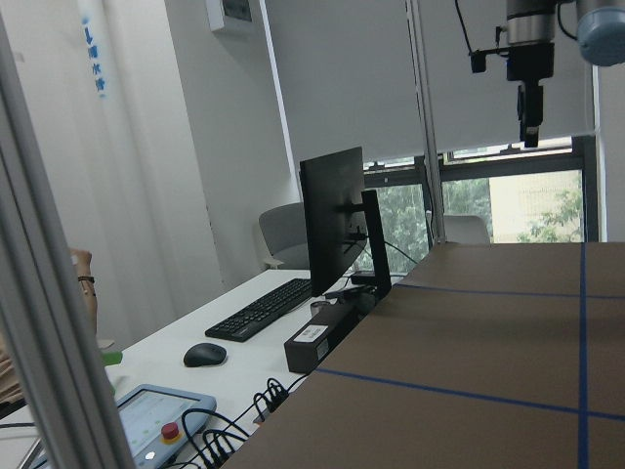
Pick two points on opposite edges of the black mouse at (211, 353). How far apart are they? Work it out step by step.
Actual size ≈ 9.5 cm
Endpoints: (185, 356), (226, 352)
Size in pixels = sqrt((226 - 185)^2 + (356 - 352)^2) = 41 px
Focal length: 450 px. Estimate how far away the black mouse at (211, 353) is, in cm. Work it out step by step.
Distance from the camera = focal length * actual size / size in pixels = 450 * 9.5 / 41 = 104.3 cm
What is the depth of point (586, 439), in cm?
52.0
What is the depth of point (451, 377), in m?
0.677
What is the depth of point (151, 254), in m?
2.450
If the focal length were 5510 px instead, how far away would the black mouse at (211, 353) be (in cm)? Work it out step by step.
Distance from the camera = focal length * actual size / size in pixels = 5510 * 9.5 / 41 = 1276.7 cm
